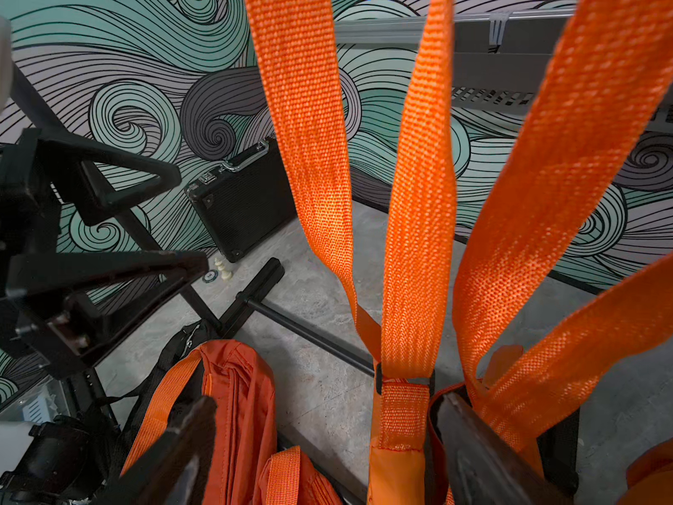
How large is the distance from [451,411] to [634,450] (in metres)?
0.505

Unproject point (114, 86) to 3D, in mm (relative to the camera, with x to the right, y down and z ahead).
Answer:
(-432, -301, 521)

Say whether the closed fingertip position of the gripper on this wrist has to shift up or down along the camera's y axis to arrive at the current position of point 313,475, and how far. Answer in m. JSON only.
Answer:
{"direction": "down", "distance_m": 0.216}

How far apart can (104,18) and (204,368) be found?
23.65 inches

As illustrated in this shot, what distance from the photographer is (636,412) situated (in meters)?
0.422

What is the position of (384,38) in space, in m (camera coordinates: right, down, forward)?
(0.088, -0.370, 0.527)

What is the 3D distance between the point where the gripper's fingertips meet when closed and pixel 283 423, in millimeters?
442

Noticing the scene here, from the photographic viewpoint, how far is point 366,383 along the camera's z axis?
0.498m

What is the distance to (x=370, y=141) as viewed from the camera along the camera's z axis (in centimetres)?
72.3

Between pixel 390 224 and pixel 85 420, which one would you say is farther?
pixel 85 420

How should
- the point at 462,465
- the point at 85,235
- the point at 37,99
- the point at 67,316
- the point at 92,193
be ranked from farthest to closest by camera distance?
the point at 85,235 > the point at 37,99 > the point at 92,193 > the point at 67,316 > the point at 462,465

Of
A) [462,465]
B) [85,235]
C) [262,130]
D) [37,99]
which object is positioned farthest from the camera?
[262,130]

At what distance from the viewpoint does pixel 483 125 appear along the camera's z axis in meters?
0.537

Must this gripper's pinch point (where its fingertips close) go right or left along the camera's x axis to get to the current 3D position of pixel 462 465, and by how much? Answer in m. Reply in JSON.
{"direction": "right", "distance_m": 0.043}

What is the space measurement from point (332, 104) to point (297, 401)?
0.497 m

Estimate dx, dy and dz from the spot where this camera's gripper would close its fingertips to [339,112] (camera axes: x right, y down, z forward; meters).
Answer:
(0.006, -0.094, 0.000)

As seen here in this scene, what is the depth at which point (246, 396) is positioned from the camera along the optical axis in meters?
0.441

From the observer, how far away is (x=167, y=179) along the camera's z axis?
0.217 m

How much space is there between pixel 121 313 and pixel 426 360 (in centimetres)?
16.2

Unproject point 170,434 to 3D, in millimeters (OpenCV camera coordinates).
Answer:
(-46, 47, 76)

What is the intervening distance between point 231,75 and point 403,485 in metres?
0.807

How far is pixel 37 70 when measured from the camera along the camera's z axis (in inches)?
17.15

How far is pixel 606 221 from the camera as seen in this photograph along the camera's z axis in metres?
0.501

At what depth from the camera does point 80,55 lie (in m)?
0.469

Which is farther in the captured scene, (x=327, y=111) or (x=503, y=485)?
(x=327, y=111)

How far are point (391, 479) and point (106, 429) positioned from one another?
515 millimetres

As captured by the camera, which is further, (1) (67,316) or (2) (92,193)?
(2) (92,193)
